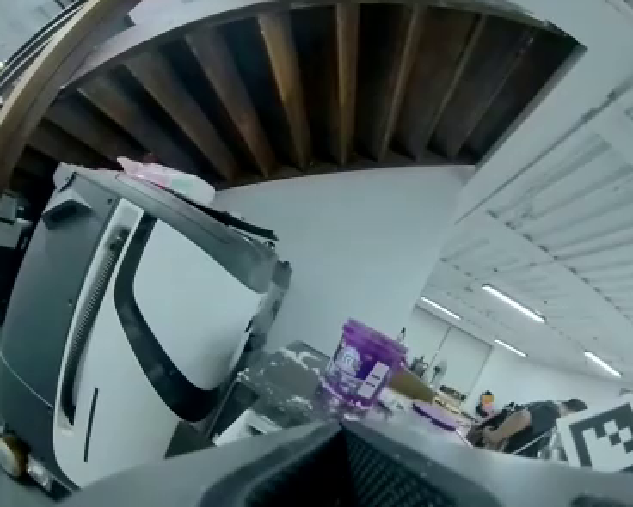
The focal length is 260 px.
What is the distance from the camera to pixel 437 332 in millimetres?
4379

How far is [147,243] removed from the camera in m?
0.532

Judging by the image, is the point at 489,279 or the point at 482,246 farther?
the point at 489,279

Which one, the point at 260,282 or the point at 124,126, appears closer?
the point at 260,282

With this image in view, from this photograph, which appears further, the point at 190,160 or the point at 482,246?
the point at 482,246

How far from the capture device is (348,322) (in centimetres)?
56.5

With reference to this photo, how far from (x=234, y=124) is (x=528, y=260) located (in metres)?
3.299

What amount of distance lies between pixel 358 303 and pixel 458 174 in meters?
1.281

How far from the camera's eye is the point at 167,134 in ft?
4.708

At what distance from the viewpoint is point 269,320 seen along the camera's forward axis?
148.5 centimetres

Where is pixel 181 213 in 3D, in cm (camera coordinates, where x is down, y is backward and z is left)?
(-9.8, -58.4, 31.4)

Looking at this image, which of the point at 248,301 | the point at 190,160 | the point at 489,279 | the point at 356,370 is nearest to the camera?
the point at 356,370

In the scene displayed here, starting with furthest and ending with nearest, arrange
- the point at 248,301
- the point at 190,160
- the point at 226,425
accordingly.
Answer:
the point at 190,160 → the point at 248,301 → the point at 226,425

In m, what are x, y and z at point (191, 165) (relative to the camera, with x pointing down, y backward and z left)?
(-0.630, -1.752, 0.873)

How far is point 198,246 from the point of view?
1.828 feet

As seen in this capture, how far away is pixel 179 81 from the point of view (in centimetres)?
109.8

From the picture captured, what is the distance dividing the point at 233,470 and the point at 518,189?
228.1 centimetres

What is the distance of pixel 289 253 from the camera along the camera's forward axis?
183.4 cm

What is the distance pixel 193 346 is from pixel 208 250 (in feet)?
0.738

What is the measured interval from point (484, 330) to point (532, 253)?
2308mm

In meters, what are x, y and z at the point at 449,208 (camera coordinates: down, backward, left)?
(-0.363, -1.831, -0.998)

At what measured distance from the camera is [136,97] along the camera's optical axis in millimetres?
1107

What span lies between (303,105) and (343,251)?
0.952 meters
